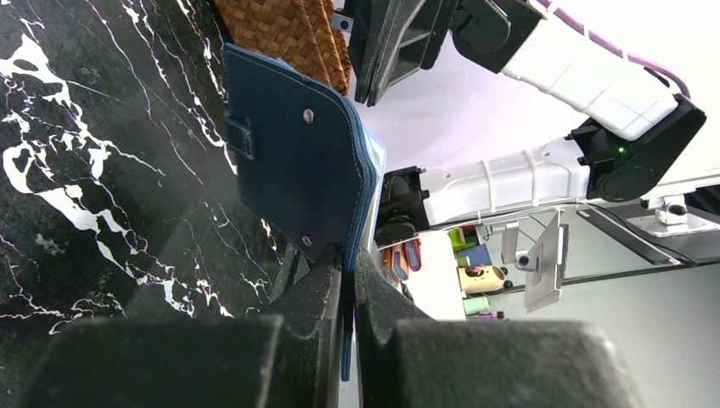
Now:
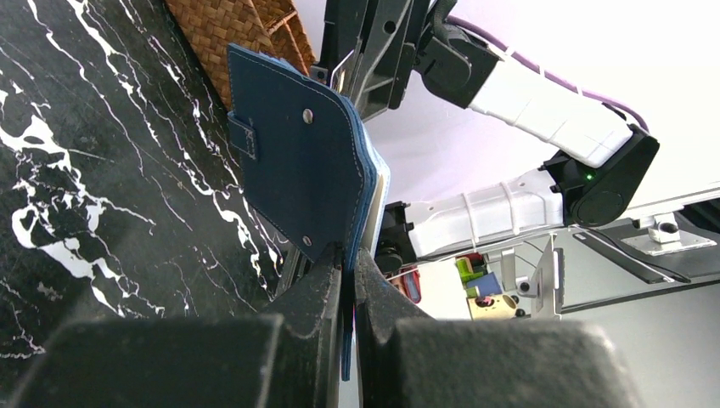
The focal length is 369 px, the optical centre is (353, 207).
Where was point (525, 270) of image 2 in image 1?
[525, 244]
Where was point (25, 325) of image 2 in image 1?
[23, 282]
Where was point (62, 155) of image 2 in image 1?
[60, 86]
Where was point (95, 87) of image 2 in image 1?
[96, 9]
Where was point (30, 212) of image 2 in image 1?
[25, 151]
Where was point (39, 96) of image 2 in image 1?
[30, 12]
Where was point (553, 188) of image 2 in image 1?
[580, 160]
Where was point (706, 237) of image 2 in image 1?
[713, 221]
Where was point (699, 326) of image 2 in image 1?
[677, 305]
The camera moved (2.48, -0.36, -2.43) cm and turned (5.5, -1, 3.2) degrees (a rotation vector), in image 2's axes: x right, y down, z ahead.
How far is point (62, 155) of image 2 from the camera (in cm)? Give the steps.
Same point in image 1: (60, 86)
Lens distortion: small
With the camera's turn undone = (60, 86) rotated by (-5.5, 1, -3.2) degrees = (72, 141)
Parallax in y = 141 − 155 = -14 px
Pixels from centre = 141 − 207 = -66 px
Depth = (focal length × move down − pixels from centre × move ahead) / parallax = (369 × (-0.36) − (-66) × (-2.43)) / (-14) = (-132.84 − 160.38) / (-14) = -293.22 / (-14) = 20.9 cm
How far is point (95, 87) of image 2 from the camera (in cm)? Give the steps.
Same point in image 1: (96, 9)
Lens distortion: small
With the camera's turn undone = (96, 9) rotated by (-5.5, 1, -3.2) degrees = (107, 68)
Parallax in y = 68 − 87 = -19 px
Pixels from centre = 68 − 207 = -139 px
Depth = (focal length × move down − pixels from centre × move ahead) / parallax = (369 × (-0.36) − (-139) × (-2.43)) / (-19) = (-132.84 − 337.77) / (-19) = -470.61 / (-19) = 24.8 cm
